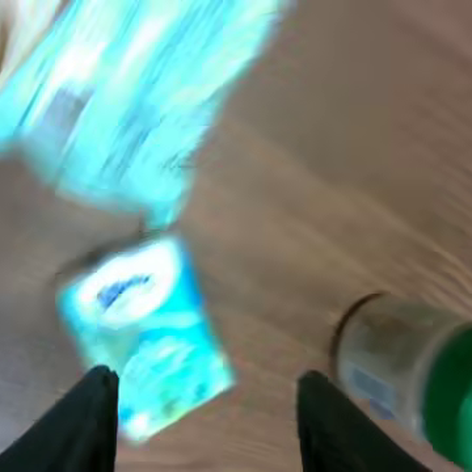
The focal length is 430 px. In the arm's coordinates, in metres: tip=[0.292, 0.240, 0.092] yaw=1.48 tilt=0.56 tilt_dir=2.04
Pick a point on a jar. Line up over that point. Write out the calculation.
Jar: at (451, 375)
Going straight down, the gripper lands at: (127, 300)
Offset right in the image ≈ 0.125 m
Offset up in the image ≈ -0.037 m
Image right, in the arm's axes = (cos(yaw), sin(yaw)) = (cos(1.48), sin(1.48)) = (0.091, 0.996)
Image up, in the arm's axes = (-sin(yaw), cos(yaw)) = (-0.996, 0.091)
Move = offset right · image right + offset up · image up = 0.125 · (0.091, 0.996) + (-0.037) · (-0.996, 0.091) = (0.048, 0.121) m
Target = tip + move = (0.292, 0.240) + (0.048, 0.121) = (0.340, 0.361) m
Distance to move = √(0.048² + 0.121²) = 0.130 m
Already lined up (within 0.02 m)? 0.130 ≥ 0.02, so no
